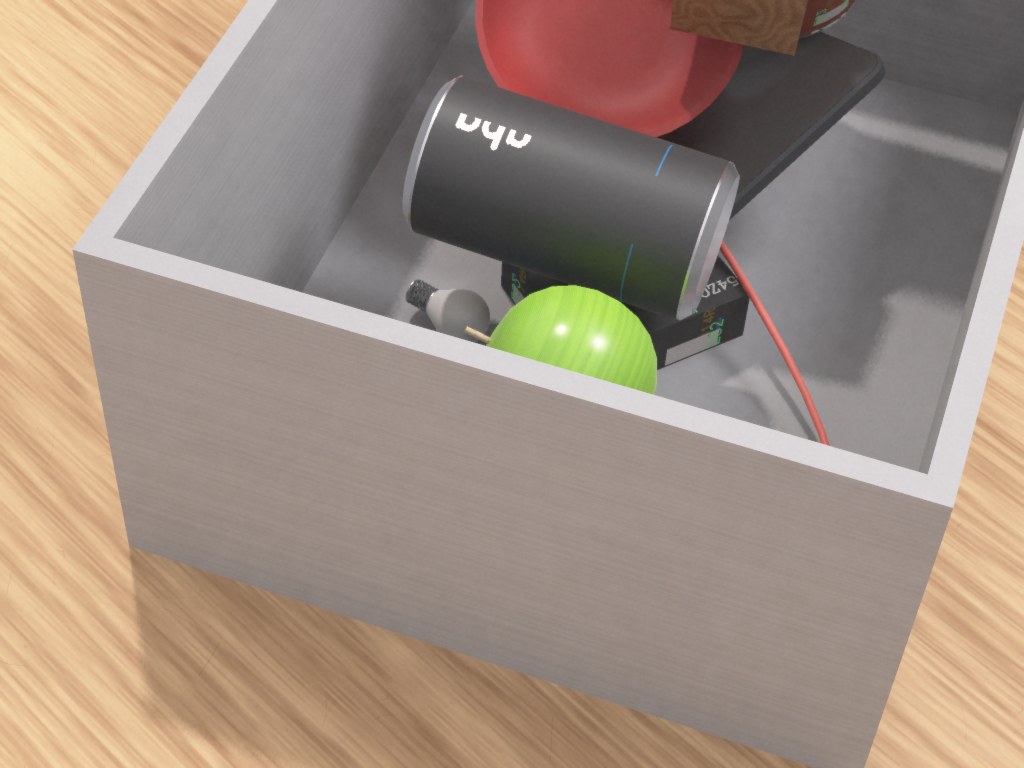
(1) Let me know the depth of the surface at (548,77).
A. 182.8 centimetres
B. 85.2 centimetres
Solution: B.
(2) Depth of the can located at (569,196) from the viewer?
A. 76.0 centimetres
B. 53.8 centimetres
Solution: A.
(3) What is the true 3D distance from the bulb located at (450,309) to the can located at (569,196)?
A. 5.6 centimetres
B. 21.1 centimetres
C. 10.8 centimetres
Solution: C.
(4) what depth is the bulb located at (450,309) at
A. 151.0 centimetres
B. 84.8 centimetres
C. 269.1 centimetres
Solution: B.
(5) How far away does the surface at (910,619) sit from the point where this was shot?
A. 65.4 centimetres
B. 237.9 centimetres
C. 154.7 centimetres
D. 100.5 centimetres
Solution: A.
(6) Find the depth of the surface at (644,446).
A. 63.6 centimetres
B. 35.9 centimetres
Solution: A.
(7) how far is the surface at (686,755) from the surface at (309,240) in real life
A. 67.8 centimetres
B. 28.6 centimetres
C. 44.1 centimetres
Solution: B.
